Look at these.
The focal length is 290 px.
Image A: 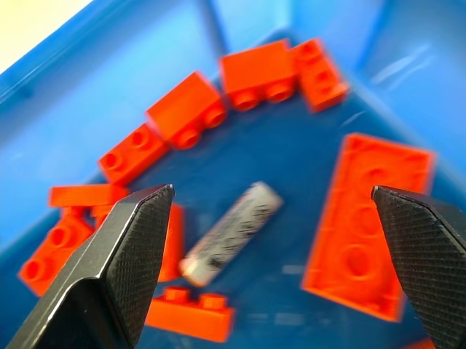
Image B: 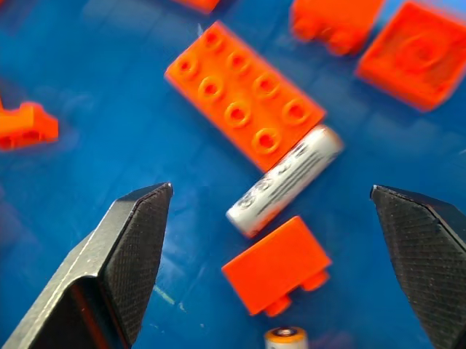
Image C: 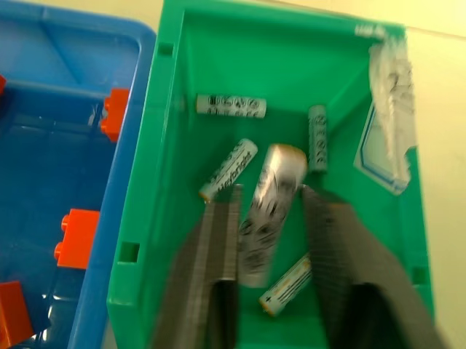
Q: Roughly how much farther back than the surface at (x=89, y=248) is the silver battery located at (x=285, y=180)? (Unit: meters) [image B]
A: 0.047
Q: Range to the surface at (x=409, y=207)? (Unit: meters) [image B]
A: 0.081
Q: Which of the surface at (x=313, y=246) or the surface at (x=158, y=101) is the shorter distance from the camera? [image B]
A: surface at (x=313, y=246)
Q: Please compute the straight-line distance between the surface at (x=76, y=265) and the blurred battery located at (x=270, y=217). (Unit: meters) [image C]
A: 0.113
